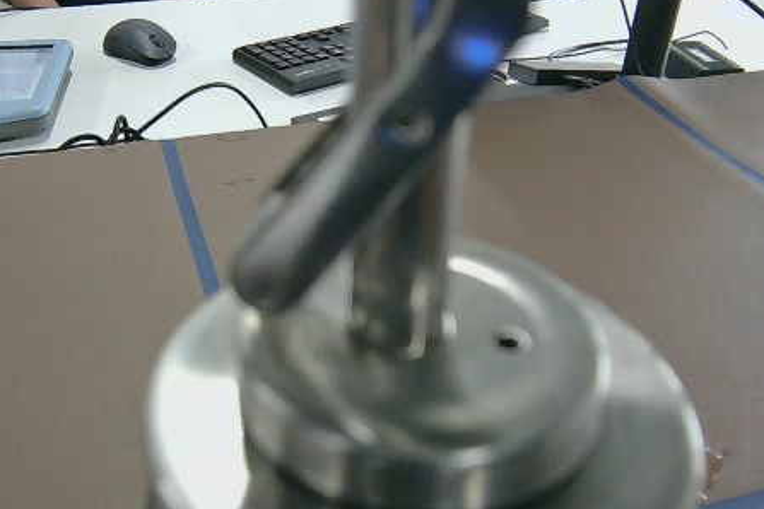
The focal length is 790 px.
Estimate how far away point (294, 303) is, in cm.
12.7
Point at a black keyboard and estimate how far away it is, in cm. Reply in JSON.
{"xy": [308, 62], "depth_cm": 96.4}
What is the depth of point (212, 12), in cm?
117.3
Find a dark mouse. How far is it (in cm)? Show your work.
Pixel: (141, 41)
Endpoints: (108, 31), (175, 52)
Apparent span = √((175 - 108)² + (52 - 31)²) = 70 px
Actual span ≈ 9.4 cm
Distance = focal length · actual span / apparent span = 790 · 9.4 / 70 = 106.1 cm
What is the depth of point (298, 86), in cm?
92.6
